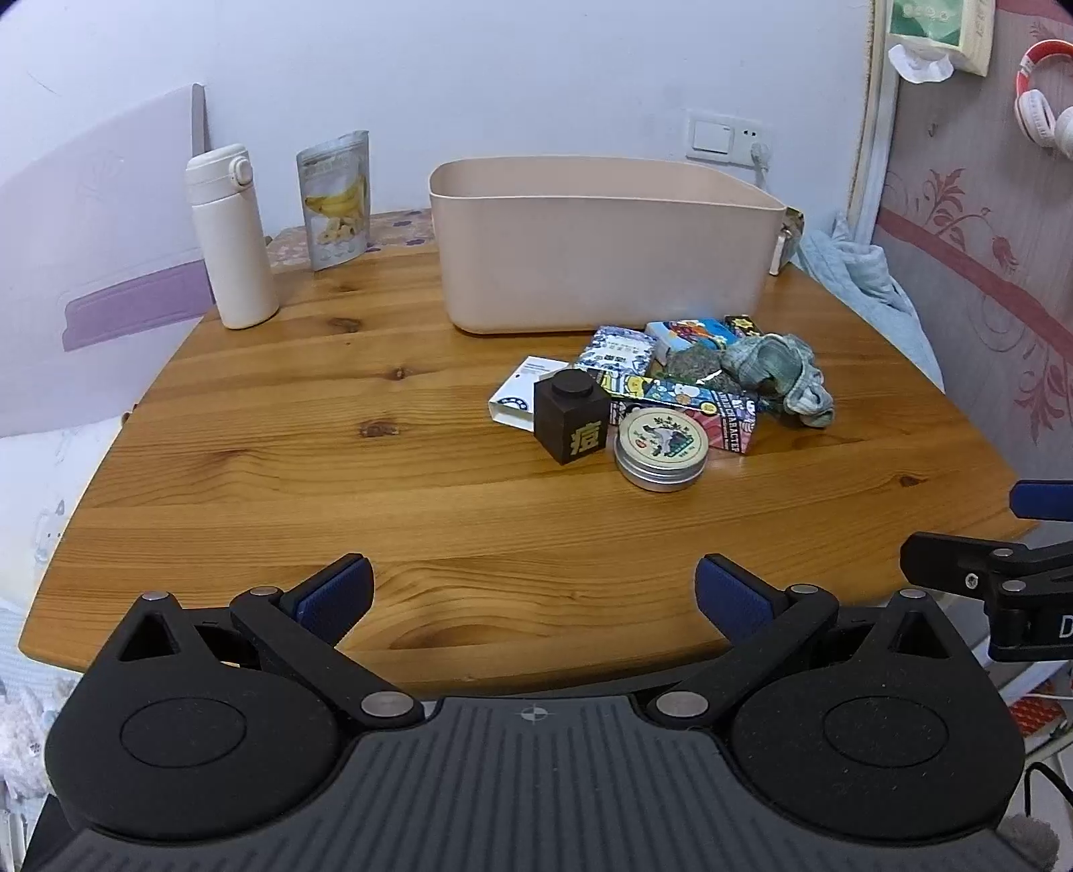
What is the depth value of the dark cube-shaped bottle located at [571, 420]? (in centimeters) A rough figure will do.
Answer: about 27 centimeters
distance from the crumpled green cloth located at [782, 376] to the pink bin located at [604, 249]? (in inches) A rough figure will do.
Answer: about 6 inches
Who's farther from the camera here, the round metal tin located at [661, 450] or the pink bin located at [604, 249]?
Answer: the pink bin
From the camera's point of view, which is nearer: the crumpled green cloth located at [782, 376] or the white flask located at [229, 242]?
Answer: the crumpled green cloth
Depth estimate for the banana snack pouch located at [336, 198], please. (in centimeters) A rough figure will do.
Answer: about 51 centimeters
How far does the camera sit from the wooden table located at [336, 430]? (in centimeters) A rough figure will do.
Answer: about 31 centimeters
